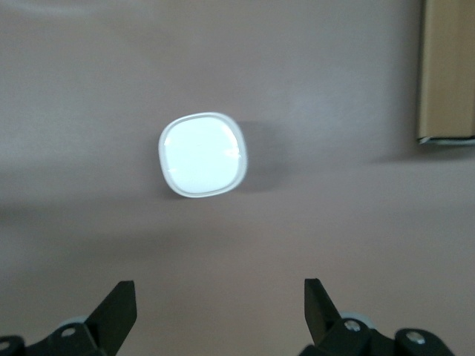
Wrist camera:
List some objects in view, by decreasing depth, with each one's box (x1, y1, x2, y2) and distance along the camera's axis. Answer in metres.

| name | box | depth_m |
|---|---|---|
| brown cardboard box | [418, 0, 475, 145] | 0.546 |
| white plastic container | [158, 112, 247, 198] | 0.446 |

